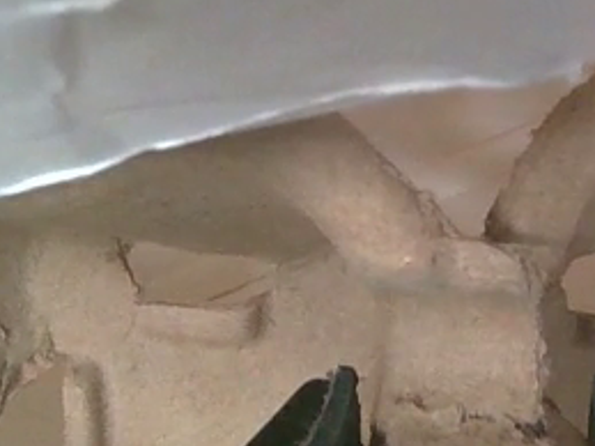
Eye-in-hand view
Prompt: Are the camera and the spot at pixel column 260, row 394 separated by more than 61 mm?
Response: Yes.

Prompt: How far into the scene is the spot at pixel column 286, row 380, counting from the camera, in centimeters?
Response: 12.9 cm.

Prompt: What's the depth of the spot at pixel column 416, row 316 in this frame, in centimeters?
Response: 8.1 cm.

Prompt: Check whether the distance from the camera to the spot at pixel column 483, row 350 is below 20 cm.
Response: Yes.

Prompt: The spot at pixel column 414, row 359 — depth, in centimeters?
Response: 8.2 cm.

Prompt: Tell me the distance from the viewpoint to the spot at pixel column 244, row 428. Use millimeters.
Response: 129 mm.

